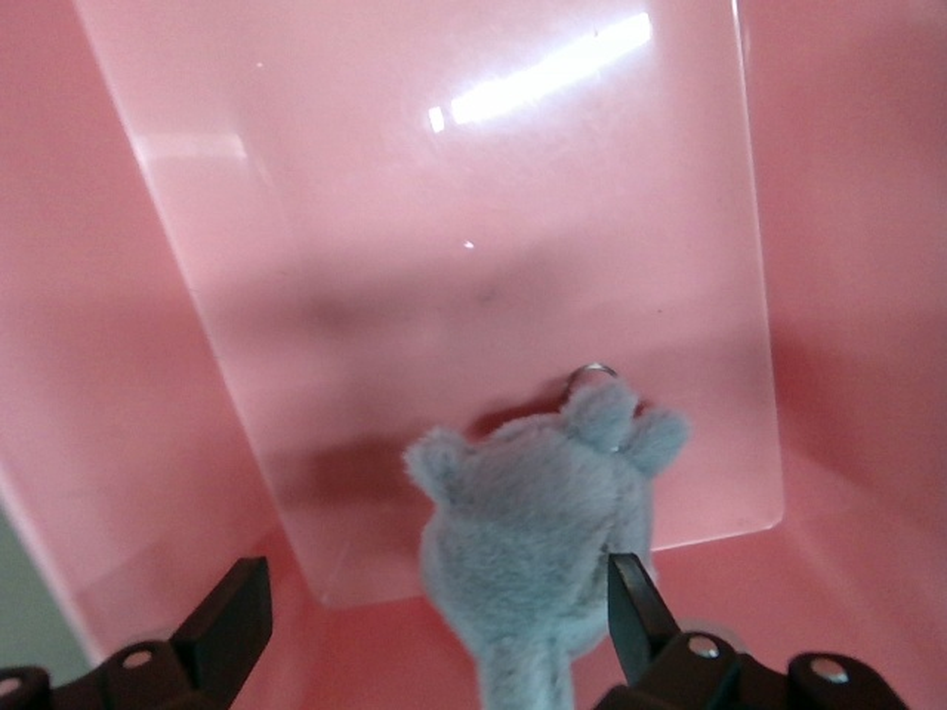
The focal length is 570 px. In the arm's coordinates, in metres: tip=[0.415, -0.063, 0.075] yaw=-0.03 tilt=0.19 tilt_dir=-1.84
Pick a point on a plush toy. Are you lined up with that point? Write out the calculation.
Plush toy: pixel (548, 496)
Where the gripper would land: (449, 498)
Error right in the image ~ 0.034 m
Error up in the image ~ 0.005 m
Image right, in the arm's axes = (cos(yaw), sin(yaw)) = (cos(-0.03), sin(-0.03)) = (1.000, -0.030)
Image up, in the arm's axes = (-sin(yaw), cos(yaw)) = (0.030, 1.000)
Move = error right * image right + error up * image up = 0.034 * (1.000, -0.030) + 0.005 * (0.030, 1.000) = (0.034, 0.004) m
Target = tip + move = (0.415, -0.063) + (0.034, 0.004) = (0.449, -0.059) m
Distance to move = sqrt(0.034**2 + 0.004**2) = 0.034 m
Lined up (within 0.02 m)? 0.034 >= 0.02, so no
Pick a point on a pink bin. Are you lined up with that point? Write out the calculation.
Pink bin: pixel (311, 232)
Where the gripper would land: (449, 498)
Error right in the image ~ -0.054 m
Error up in the image ~ 0.087 m
Image right, in the arm's axes = (cos(yaw), sin(yaw)) = (cos(-0.03), sin(-0.03)) = (1.000, -0.030)
Image up, in the arm's axes = (-sin(yaw), cos(yaw)) = (0.030, 1.000)
Move = error right * image right + error up * image up = -0.054 * (1.000, -0.030) + 0.087 * (0.030, 1.000) = (-0.051, 0.089) m
Target = tip + move = (0.415, -0.063) + (-0.051, 0.089) = (0.364, 0.026) m
Distance to move = sqrt((-0.051)**2 + 0.089**2) = 0.103 m
Lined up (within 0.02 m)? 0.103 >= 0.02, so no
